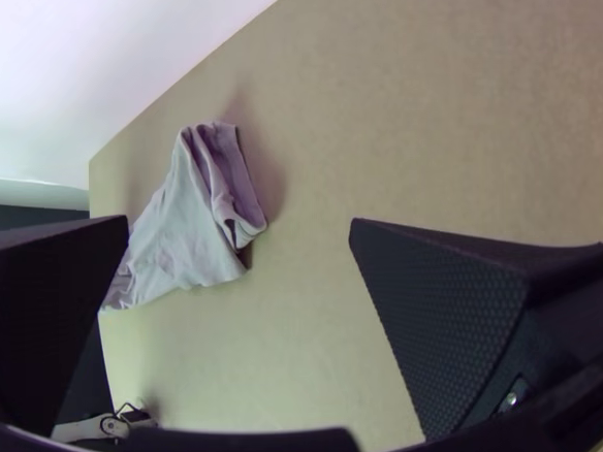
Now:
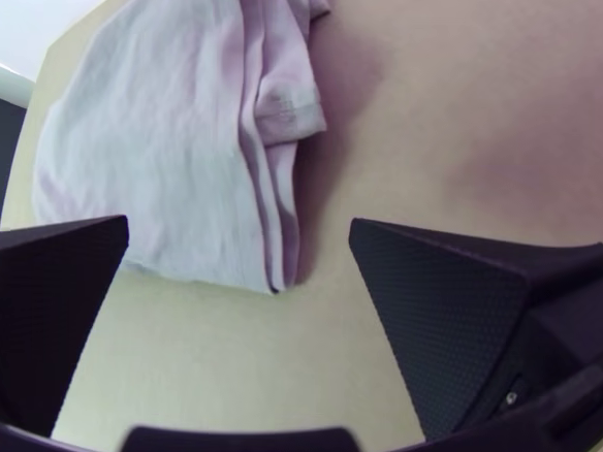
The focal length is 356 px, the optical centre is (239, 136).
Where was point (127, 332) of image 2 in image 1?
[220, 320]
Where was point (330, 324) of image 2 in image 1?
[302, 270]
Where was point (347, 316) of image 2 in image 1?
[306, 264]
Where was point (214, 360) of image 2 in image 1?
[265, 308]
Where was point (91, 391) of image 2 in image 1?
[209, 371]
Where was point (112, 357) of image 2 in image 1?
[216, 340]
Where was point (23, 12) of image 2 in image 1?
[63, 144]
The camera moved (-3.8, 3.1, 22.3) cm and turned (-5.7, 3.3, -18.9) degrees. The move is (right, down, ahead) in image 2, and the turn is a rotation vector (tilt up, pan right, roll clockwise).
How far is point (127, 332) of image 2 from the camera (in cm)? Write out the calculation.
Same point in image 1: (220, 320)
Lens distortion: too large to triangulate
Depth by eye ≈ 22.7 cm
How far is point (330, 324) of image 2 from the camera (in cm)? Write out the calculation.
Same point in image 1: (302, 270)
Lens distortion: too large to triangulate
Depth by eye ≈ 13.6 cm
